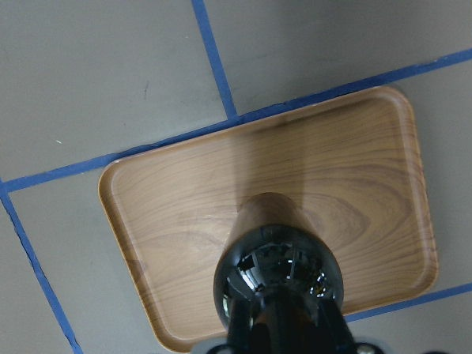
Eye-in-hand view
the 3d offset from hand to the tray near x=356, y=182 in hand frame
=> Right: 3.4 inches / up: 1.7 inches / forward: 8.3 inches
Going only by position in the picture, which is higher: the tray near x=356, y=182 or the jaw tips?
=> The tray near x=356, y=182
